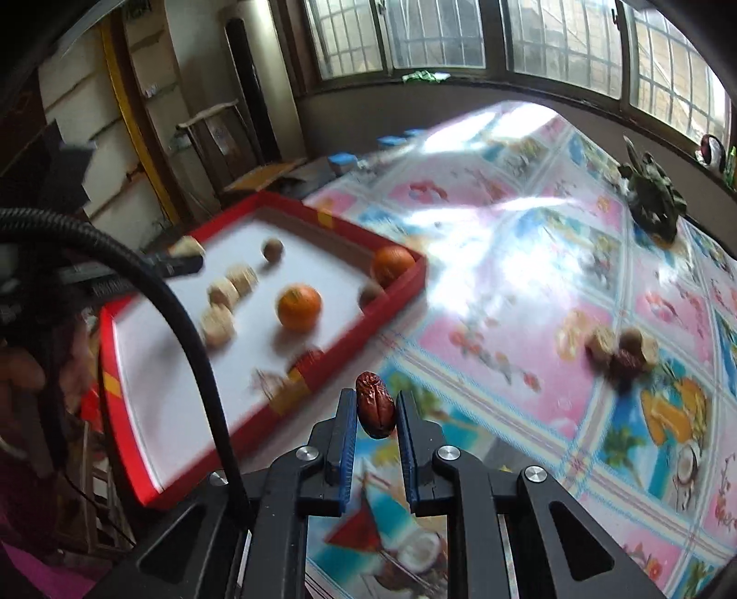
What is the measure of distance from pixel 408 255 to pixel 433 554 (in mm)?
194

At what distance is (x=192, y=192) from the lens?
1.471 meters

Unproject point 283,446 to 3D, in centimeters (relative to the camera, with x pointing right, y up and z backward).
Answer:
(-5.4, -7.4, -15.9)

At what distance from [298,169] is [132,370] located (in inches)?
56.11

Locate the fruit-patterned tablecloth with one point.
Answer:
(529, 258)

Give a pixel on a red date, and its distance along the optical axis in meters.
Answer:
(375, 404), 0.115 meters

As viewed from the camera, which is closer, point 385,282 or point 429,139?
point 385,282

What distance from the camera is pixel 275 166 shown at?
142.6 centimetres

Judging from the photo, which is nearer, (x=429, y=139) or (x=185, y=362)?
(x=185, y=362)

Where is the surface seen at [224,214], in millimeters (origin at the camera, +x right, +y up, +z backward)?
(-186, 143, -304)

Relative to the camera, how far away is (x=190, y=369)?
191 mm

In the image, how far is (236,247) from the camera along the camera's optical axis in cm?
29.2

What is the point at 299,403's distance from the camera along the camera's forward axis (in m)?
0.172

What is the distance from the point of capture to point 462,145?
0.331 m

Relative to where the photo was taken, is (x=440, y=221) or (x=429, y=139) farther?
(x=429, y=139)

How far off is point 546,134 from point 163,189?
6.573ft

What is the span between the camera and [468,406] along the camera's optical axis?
159mm

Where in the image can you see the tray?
(400, 290)

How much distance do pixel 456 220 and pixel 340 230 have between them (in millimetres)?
127

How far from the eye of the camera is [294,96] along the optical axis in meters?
1.433
